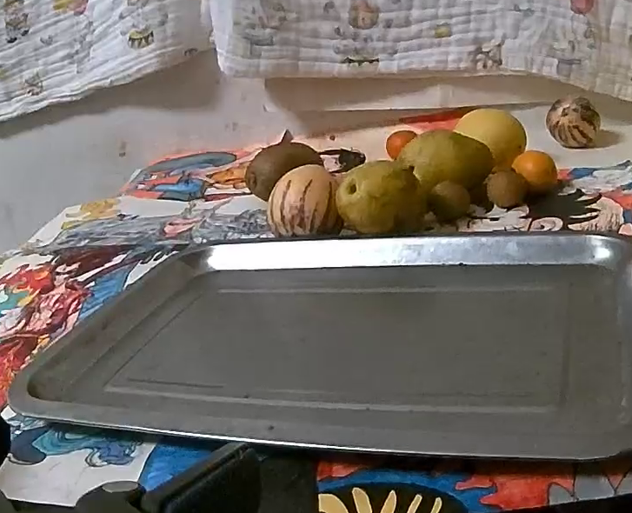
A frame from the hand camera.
nearest to cam (the spot at (482, 163)|the spot at (39, 84)): The spot at (482, 163)
camera-to-spot at (328, 103) distance: 66.7 cm
viewer distance to the spot at (544, 133): 61.8 cm
